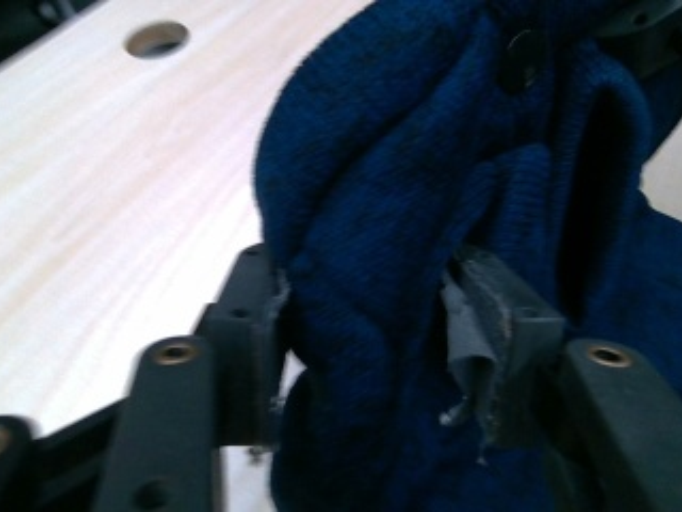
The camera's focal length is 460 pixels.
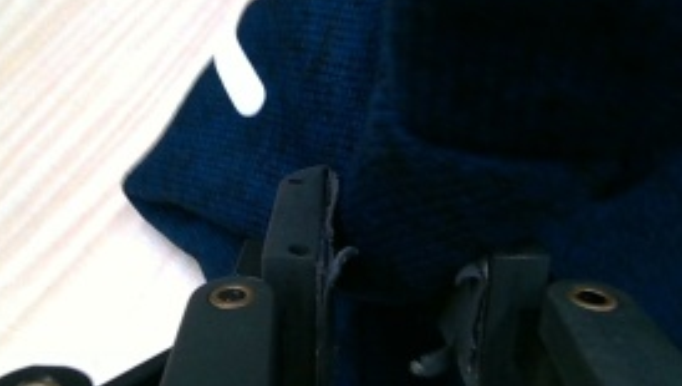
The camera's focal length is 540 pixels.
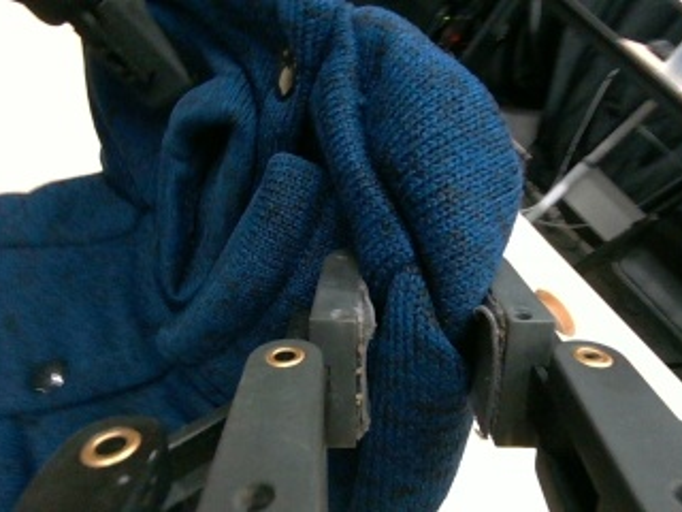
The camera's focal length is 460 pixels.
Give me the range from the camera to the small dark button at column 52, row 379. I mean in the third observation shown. Somewhere near 183 mm.
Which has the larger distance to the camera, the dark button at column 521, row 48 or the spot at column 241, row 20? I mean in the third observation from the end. Probably the spot at column 241, row 20.
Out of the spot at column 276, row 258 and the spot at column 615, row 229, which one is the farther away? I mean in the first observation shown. It's the spot at column 615, row 229.
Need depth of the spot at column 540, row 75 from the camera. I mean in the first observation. Depth: 94 mm.
